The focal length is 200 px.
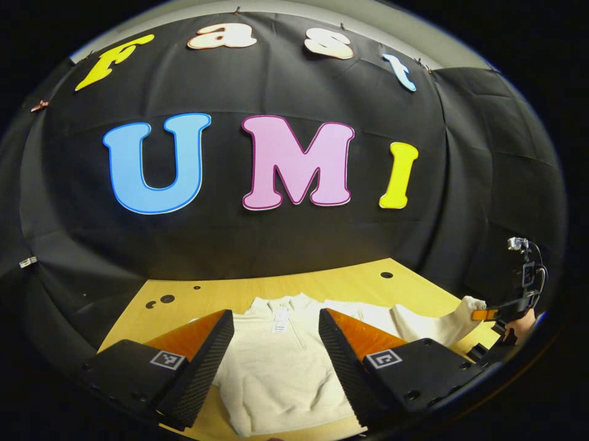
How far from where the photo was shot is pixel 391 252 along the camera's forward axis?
0.836 metres

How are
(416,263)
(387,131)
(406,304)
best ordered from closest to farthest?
(406,304), (387,131), (416,263)

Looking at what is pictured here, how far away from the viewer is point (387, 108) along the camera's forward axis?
56.7cm

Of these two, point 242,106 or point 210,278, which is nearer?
point 242,106

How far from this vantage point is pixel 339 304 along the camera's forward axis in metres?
0.523

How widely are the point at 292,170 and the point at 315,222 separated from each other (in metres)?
0.213

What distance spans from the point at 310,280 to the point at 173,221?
0.522 m

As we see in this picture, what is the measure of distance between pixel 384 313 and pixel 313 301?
217 millimetres

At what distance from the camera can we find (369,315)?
1.484 ft

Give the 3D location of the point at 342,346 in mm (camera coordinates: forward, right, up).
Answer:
(88, 30, -81)

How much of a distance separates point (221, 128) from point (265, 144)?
5.34 inches

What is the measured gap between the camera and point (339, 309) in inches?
19.74

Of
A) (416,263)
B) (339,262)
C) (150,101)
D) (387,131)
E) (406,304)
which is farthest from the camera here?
(416,263)

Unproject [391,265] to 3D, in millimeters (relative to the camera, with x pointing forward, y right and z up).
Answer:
(766, 431, -219)

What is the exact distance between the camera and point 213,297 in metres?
0.560

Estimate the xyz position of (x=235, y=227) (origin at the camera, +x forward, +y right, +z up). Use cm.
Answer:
(58.5, -18.2, -2.4)

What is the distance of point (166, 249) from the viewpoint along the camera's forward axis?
545 mm

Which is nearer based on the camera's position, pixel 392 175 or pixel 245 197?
pixel 245 197

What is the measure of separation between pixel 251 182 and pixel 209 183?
12.1cm

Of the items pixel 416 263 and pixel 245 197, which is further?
pixel 416 263

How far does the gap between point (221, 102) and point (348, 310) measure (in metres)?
0.759

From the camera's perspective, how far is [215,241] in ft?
1.917

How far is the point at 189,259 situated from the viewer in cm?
58.4
